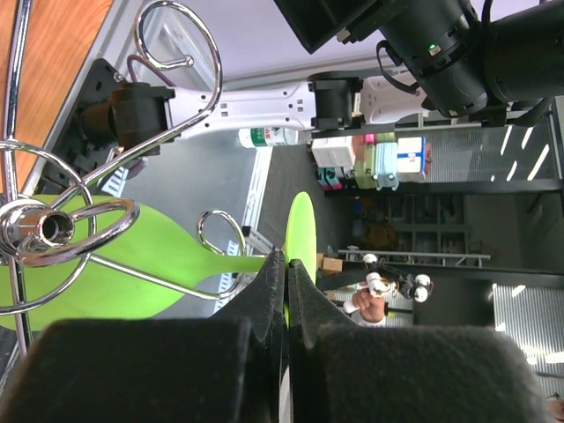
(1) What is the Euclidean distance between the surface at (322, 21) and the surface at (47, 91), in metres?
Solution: 0.400
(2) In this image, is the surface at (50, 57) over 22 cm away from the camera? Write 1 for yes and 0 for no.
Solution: 1
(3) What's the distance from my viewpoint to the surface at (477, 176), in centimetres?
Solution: 393.9
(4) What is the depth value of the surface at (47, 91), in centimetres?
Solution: 43.3
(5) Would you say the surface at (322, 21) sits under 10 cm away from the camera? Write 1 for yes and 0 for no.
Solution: 0
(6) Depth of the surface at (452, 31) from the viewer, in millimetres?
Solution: 235
